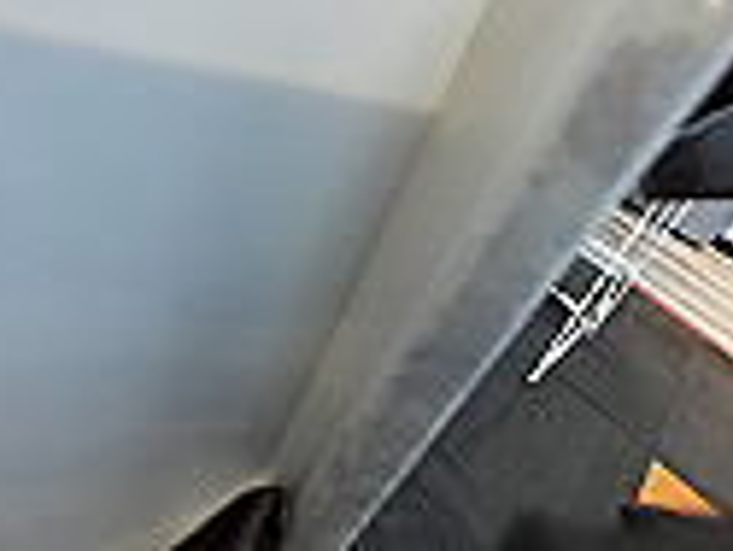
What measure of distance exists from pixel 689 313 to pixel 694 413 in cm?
61.4

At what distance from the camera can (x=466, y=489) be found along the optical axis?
1.363m

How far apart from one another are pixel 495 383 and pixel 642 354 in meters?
0.634

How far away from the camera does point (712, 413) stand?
1762 mm

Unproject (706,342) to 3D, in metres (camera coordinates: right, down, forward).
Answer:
(1.348, 0.269, 2.114)

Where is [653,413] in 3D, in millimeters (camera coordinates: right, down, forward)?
(914, 440, 1686)

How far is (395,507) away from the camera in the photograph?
4.089 ft

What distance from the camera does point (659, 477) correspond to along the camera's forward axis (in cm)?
147.8

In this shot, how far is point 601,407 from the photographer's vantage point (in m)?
1.655

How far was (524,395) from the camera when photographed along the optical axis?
166.6 cm

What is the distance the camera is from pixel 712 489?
147.1 centimetres

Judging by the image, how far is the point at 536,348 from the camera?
185.1 centimetres

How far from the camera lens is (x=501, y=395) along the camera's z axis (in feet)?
5.449

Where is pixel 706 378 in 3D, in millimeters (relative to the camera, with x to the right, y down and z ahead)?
(1222, 370, 1913)

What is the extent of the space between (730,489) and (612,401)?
14.73 inches
